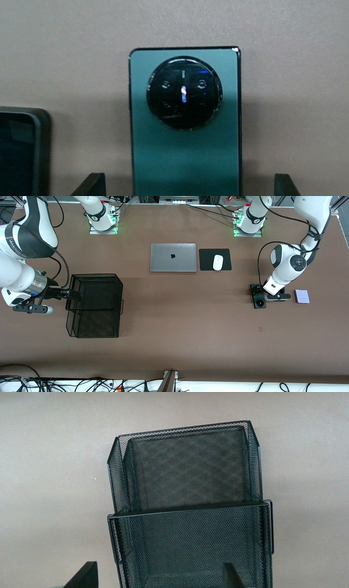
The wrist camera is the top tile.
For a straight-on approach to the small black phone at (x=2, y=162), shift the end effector 120 mm to the left and 4 mm up.
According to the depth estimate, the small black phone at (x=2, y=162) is 180 mm from the camera.
